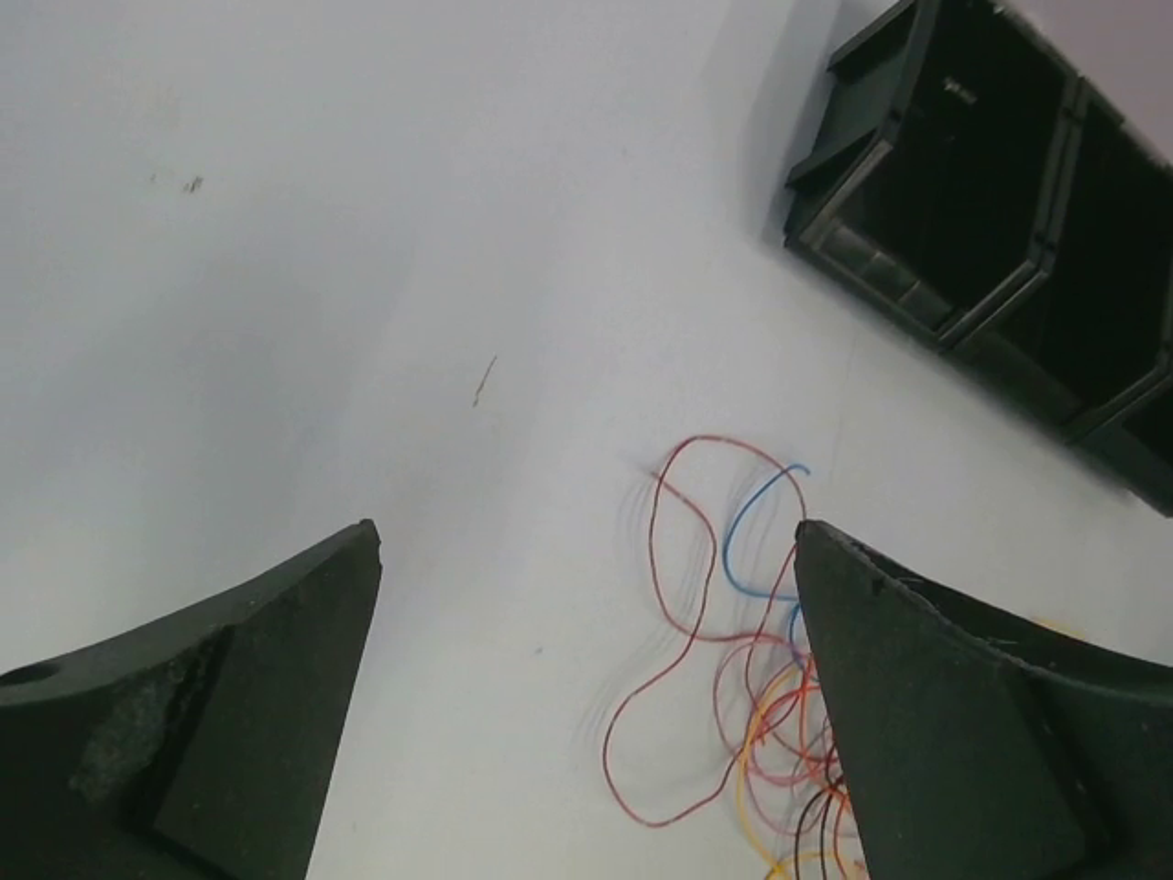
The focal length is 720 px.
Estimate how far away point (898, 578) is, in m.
0.10
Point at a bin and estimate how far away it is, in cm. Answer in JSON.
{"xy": [990, 204], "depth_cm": 41.9}
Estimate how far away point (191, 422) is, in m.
0.27
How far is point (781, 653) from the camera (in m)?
0.38
